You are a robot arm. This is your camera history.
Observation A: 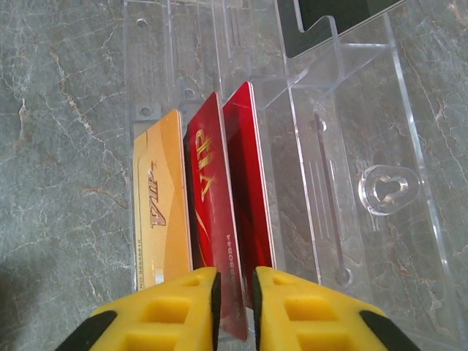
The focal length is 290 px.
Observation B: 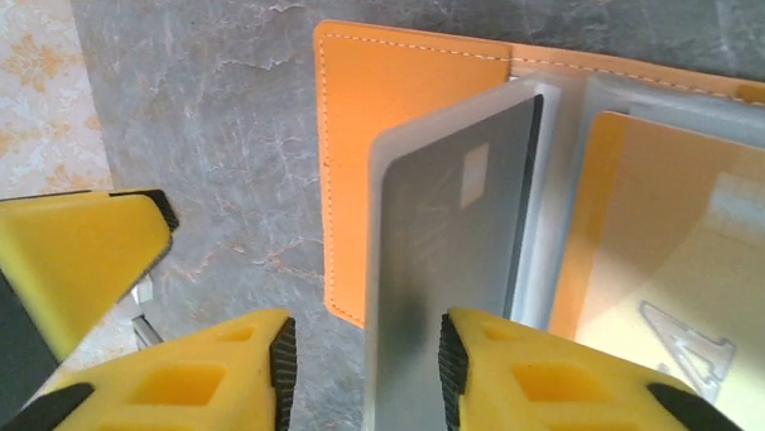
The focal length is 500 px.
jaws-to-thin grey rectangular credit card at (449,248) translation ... right by 1.5 cm; up by 1.4 cm; forward by 0.6 cm
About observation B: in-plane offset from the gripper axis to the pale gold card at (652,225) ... right by 5.4 cm; up by 1.8 cm
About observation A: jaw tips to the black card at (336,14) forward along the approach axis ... 5.4 cm
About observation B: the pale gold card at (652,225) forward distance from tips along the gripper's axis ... 0.9 cm
